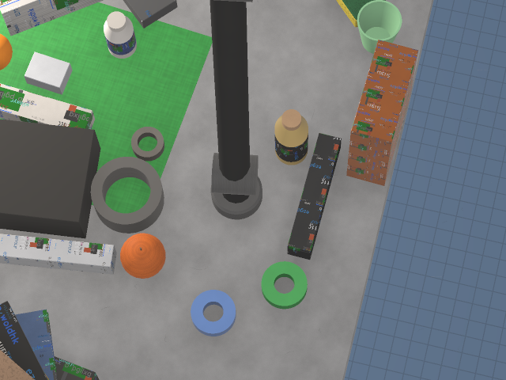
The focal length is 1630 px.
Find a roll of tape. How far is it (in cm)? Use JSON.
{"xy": [208, 301], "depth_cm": 250.9}
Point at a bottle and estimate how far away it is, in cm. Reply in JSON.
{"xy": [119, 35], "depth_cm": 258.7}
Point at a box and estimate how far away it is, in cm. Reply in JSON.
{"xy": [381, 112], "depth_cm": 240.2}
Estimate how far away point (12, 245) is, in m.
2.52
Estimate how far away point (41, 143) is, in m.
2.52
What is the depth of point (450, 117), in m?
3.53
